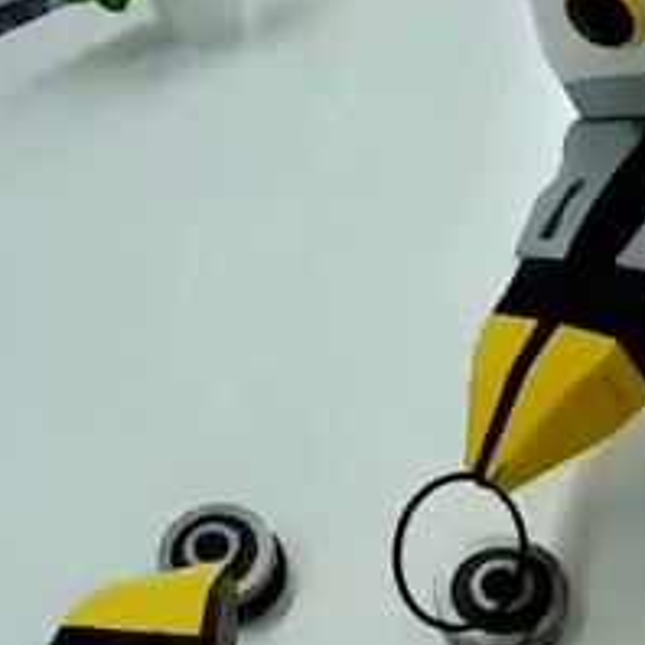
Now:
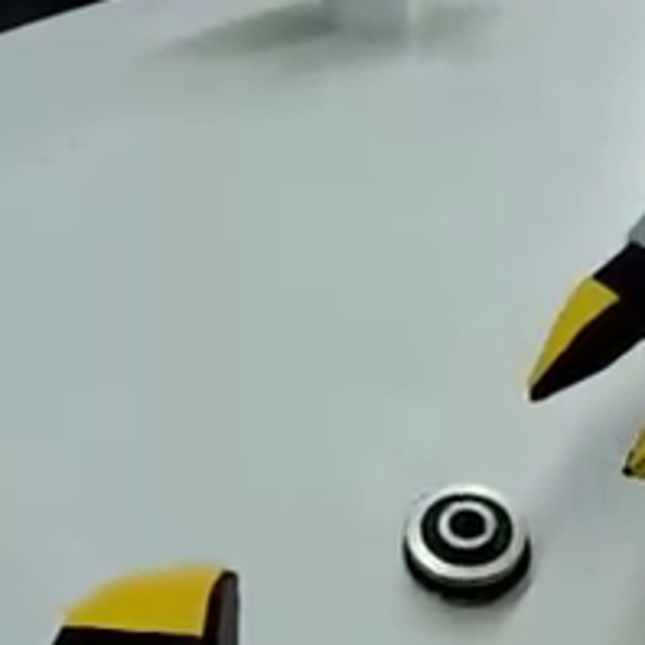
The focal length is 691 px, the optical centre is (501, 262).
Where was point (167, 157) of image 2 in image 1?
[1, 207]
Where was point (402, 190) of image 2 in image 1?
[210, 200]
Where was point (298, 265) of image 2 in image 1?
[103, 297]
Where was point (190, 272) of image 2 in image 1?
[10, 321]
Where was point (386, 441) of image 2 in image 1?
[168, 468]
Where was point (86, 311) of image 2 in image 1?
out of view
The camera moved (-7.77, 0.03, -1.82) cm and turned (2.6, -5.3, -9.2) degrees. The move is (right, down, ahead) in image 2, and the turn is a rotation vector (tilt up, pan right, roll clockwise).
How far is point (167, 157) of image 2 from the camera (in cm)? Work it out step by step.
Same point in image 1: (1, 207)
Lens distortion: too large to triangulate
Depth by eye ≈ 49.1 cm
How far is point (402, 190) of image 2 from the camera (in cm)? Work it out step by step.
Same point in image 1: (210, 200)
Lens distortion: too large to triangulate
Depth by eye ≈ 46.7 cm
